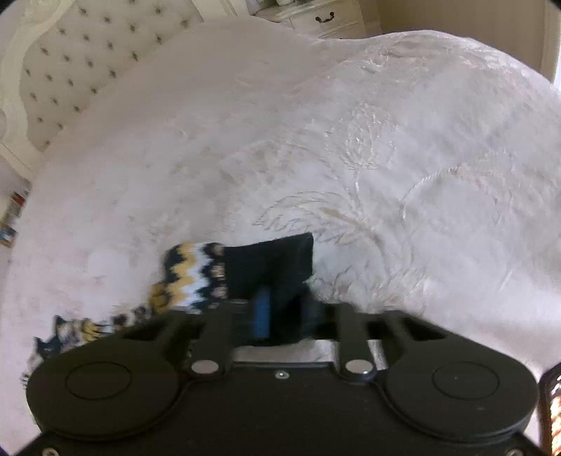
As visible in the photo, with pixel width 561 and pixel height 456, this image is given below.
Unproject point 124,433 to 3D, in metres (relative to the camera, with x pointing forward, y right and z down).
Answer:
(0.032, -0.031, 0.038)

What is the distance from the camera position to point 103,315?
0.881 ft

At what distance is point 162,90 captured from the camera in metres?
0.471

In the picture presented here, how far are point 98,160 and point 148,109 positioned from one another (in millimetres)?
188

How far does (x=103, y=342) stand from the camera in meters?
0.057

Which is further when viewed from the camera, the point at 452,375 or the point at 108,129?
the point at 108,129

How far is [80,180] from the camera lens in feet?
1.674

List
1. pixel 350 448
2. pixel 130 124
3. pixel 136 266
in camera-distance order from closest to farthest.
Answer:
1. pixel 350 448
2. pixel 136 266
3. pixel 130 124

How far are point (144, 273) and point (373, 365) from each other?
0.263 meters

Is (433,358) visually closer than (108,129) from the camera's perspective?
Yes

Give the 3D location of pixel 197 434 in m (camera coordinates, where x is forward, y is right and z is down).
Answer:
(0.037, -0.017, 0.038)

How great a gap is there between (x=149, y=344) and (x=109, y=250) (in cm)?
32.9

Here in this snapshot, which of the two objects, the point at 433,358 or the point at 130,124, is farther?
the point at 130,124

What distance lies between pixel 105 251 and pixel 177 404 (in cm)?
36.2

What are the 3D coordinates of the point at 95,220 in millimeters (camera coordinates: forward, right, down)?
(372, -338, -28)

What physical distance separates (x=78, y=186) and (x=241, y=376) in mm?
716

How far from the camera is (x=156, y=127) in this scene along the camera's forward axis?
1.267 feet

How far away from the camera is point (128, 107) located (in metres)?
0.551

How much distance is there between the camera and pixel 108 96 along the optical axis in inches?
28.39

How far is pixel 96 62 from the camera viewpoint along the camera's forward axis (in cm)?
86.6

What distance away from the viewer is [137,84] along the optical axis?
0.612 m

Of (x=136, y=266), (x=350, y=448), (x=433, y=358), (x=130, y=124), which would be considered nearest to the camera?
(x=350, y=448)
